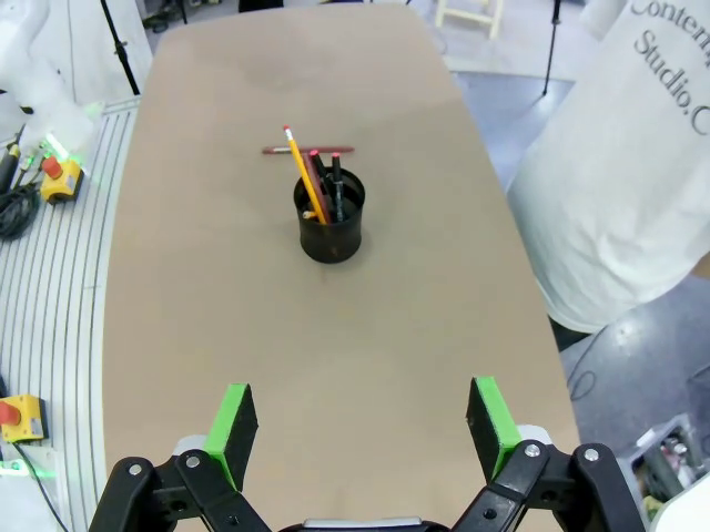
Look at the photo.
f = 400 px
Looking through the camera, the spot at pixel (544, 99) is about 213.8 centimeters away.
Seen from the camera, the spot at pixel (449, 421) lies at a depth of 44.7 centimeters.
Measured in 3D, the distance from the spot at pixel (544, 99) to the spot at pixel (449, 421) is 235.6 centimeters.
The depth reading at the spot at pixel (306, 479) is 41.4 centimeters.
